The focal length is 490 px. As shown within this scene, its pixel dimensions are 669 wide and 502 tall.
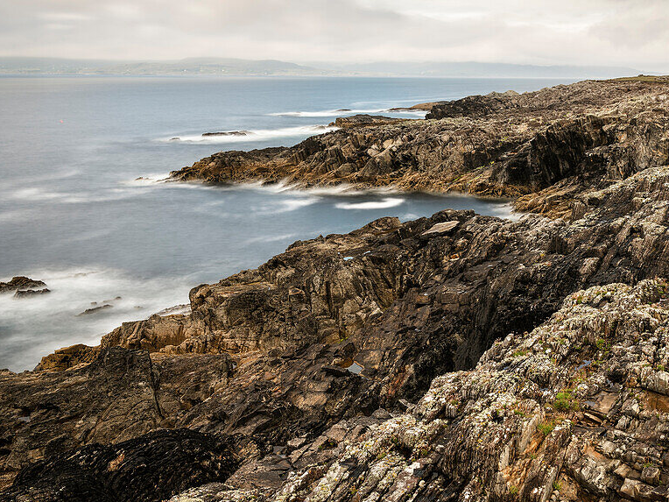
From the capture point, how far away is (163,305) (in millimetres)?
49302

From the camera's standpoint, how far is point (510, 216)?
5953 centimetres

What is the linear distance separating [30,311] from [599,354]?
50.4 metres

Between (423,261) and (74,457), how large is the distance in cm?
2535

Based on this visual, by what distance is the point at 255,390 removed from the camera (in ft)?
91.3

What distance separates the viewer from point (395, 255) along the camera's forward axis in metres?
38.9

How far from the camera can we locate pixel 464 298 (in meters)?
29.7

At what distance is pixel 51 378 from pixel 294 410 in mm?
14331

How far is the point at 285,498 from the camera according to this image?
1438 cm

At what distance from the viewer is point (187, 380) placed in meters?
29.7

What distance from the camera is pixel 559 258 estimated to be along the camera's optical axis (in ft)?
86.9

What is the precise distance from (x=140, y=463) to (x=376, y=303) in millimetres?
20236

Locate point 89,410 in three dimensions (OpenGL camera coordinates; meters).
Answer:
(-12.70, -8.41, -26.65)

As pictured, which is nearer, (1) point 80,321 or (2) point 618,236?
(2) point 618,236

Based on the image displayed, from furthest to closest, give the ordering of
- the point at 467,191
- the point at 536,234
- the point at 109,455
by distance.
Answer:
the point at 467,191, the point at 536,234, the point at 109,455

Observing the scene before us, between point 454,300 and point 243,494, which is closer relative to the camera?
point 243,494

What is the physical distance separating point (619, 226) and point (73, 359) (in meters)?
35.7

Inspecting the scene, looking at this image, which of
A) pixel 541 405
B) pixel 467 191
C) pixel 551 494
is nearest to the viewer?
pixel 551 494

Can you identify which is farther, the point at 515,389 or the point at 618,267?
the point at 618,267

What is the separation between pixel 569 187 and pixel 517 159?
15914 mm

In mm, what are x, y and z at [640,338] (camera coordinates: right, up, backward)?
(10116, -2882, -14911)

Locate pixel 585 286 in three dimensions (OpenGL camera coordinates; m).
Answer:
(12.26, -1.70, -22.47)

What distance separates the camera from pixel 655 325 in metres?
15.3
